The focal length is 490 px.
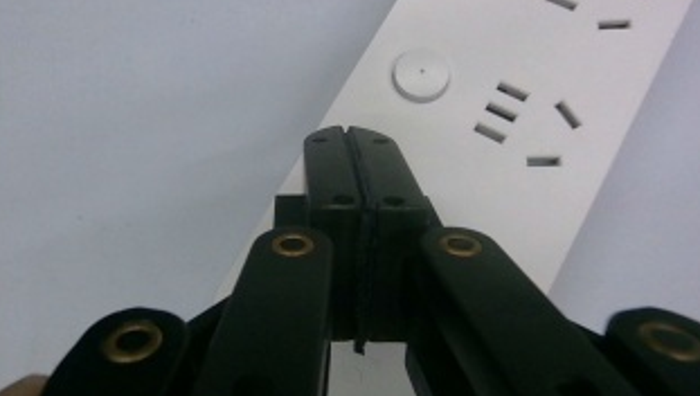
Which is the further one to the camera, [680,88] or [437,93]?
[680,88]

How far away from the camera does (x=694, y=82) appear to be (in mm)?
163

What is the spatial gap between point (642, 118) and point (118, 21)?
0.614 ft

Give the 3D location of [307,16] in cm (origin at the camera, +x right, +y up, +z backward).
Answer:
(-1.6, 6.6, -17.6)

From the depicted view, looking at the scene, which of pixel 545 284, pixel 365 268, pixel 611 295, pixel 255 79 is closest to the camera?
pixel 365 268

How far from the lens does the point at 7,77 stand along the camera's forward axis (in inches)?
6.91

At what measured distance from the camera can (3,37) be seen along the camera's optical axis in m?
0.181

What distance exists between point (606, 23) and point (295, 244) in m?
0.111

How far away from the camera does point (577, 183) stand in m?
0.125

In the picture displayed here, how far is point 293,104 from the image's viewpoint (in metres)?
0.166

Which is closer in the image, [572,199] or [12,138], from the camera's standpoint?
[572,199]

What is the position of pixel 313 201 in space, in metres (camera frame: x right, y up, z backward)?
(-0.006, -0.001, -0.082)

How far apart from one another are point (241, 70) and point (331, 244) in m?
0.114

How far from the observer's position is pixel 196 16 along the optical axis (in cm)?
17.8

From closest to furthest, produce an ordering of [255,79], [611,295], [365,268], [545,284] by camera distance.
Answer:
[365,268]
[545,284]
[611,295]
[255,79]

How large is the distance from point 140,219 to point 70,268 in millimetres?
28

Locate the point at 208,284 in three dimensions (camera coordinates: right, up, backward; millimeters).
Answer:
(-45, -27, -152)

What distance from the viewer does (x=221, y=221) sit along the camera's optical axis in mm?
157

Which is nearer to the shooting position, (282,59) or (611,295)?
(611,295)

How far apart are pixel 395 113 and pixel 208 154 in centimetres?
6.8

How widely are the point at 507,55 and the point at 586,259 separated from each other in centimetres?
6.5

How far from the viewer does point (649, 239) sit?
152mm

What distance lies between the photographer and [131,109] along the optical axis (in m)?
0.169
